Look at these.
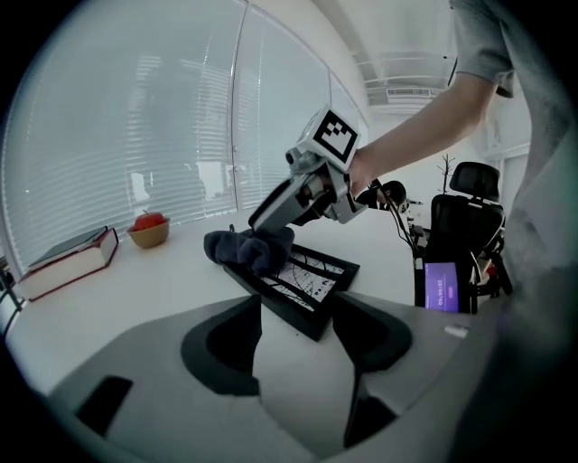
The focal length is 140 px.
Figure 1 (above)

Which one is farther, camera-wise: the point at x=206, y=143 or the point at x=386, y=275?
The point at x=206, y=143
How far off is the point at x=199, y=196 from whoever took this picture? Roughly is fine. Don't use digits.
Fifty-one centimetres
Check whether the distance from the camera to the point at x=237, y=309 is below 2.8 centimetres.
No
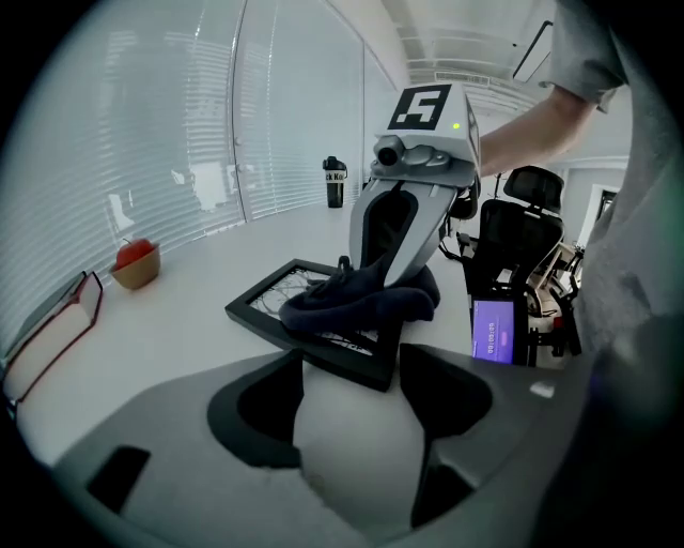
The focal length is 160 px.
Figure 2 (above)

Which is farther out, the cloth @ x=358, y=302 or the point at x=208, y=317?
The point at x=208, y=317
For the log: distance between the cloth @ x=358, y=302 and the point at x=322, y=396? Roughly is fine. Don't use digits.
Seven centimetres
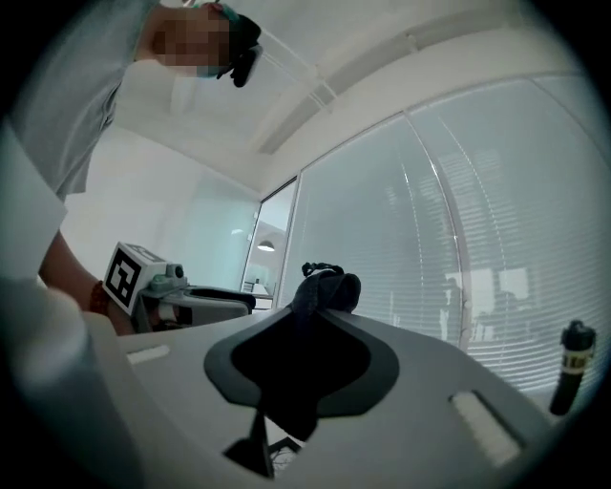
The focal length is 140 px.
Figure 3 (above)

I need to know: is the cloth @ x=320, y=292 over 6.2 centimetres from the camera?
Yes
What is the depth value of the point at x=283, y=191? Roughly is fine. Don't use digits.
One hundred eighty centimetres
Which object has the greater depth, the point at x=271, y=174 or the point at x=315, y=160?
The point at x=271, y=174
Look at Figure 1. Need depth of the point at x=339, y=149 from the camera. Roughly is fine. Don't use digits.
Fourteen centimetres
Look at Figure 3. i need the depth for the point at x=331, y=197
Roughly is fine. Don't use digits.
One hundred two centimetres
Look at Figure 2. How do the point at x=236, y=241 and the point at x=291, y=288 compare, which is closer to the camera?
The point at x=291, y=288
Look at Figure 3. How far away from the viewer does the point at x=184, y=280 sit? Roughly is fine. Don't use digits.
Seventeen centimetres
